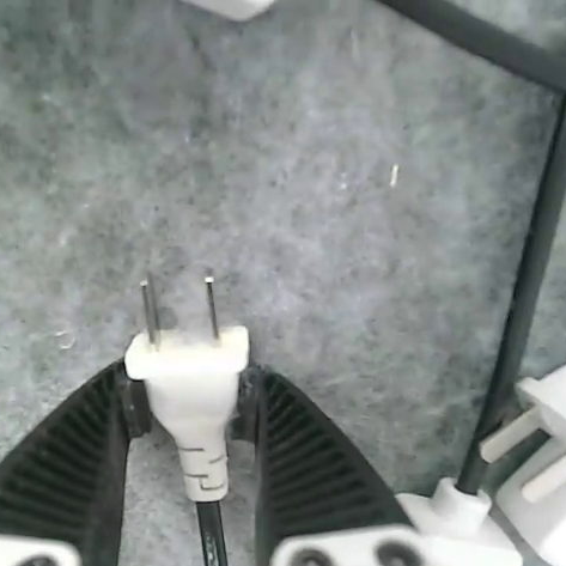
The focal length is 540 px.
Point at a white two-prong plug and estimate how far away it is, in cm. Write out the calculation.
Position in the image: (188, 373)
Endpoints: (130, 378), (237, 394)
Span in pixels = √((237 − 130)² + (394 − 378)²) = 108 px
Physical span ≈ 2.2 cm
Distance = focal length × physical span ÷ span in pixels = 540 × 2.2 ÷ 108 = 11.0 cm
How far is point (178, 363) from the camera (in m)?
0.107
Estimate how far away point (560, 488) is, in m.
0.113
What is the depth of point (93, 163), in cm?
10.3
